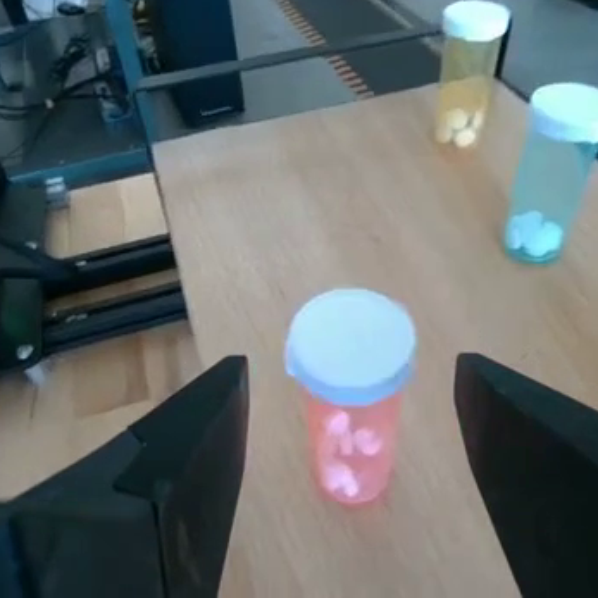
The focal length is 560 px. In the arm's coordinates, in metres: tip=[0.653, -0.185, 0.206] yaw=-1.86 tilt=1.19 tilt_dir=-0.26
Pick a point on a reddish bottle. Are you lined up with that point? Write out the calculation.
Reddish bottle: pixel (348, 416)
Spot straight below the gripper: (363, 414)
Error right in the picture ≈ -0.003 m
Error up in the picture ≈ 0.003 m
Picture right, in the arm's axes = (cos(yaw), sin(yaw)) = (cos(-1.86), sin(-1.86)) = (-0.285, -0.958)
Picture up, in the arm's axes = (-sin(yaw), cos(yaw)) = (0.958, -0.285)
Move = error right * picture right + error up * picture up = -0.003 * (-0.285, -0.958) + 0.003 * (0.958, -0.285) = (0.004, 0.002) m
Goal = tip + move = (0.653, -0.185) + (0.004, 0.002) = (0.657, -0.183) m
Length of the move = sqrt(0.004^2 + 0.002^2) = 0.004 m
Lined up (within 0.02 m)? 0.004 < 0.02, so yes
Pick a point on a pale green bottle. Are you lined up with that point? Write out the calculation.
Pale green bottle: pixel (552, 173)
Spot straight below the gripper: (363, 414)
Error right in the picture ≈ 0.072 m
Error up in the picture ≈ 0.098 m
Picture right, in the arm's axes = (cos(yaw), sin(yaw)) = (cos(-1.86), sin(-1.86)) = (-0.285, -0.958)
Picture up, in the arm's axes = (-sin(yaw), cos(yaw)) = (0.958, -0.285)
Move = error right * picture right + error up * picture up = 0.072 * (-0.285, -0.958) + 0.098 * (0.958, -0.285) = (0.073, -0.097) m
Goal = tip + move = (0.653, -0.185) + (0.073, -0.097) = (0.726, -0.282) m
Length of the move = sqrt(0.073^2 + (-0.097)^2) = 0.121 m
Lined up (within 0.02 m)? 0.121 >= 0.02, so no
